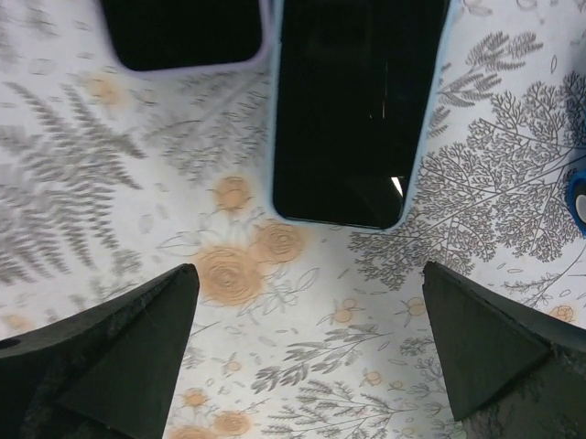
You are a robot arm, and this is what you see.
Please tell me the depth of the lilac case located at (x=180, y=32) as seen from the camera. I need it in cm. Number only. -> 17.4
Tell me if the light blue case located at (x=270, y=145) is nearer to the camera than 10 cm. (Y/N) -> N.
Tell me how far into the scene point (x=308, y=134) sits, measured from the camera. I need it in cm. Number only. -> 19.1
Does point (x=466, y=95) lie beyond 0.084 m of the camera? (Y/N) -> Y.
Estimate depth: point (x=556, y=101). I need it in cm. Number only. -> 18.8
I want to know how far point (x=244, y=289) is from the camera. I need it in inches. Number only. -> 9.9
